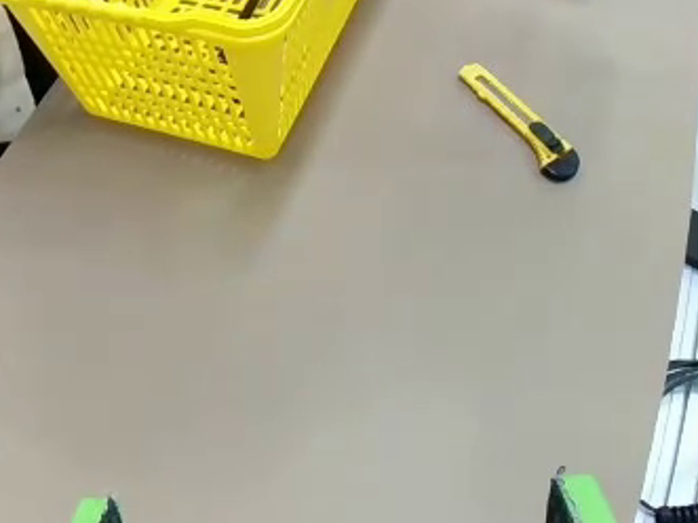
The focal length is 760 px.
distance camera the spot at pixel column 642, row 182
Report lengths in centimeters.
63.0
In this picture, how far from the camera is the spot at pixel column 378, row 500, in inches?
19.7
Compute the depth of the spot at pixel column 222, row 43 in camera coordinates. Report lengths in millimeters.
468
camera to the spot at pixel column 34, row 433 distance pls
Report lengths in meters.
0.521
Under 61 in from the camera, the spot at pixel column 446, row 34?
yep
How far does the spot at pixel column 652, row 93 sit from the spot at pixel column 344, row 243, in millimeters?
338
